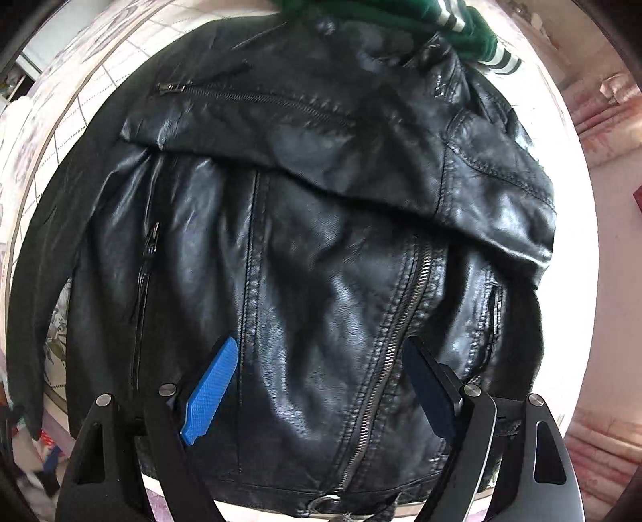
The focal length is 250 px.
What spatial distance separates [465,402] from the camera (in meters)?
0.059

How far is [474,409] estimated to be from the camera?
5.3 cm

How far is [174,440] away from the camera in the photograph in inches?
1.76

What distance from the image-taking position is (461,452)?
3.9 centimetres

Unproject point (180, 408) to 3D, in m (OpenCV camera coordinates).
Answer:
(-0.041, 0.040, 0.058)

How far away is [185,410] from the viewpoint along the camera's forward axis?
57mm

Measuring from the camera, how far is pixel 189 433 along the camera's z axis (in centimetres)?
5.2

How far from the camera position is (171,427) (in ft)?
0.161

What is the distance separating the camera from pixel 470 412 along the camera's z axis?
0.054 m
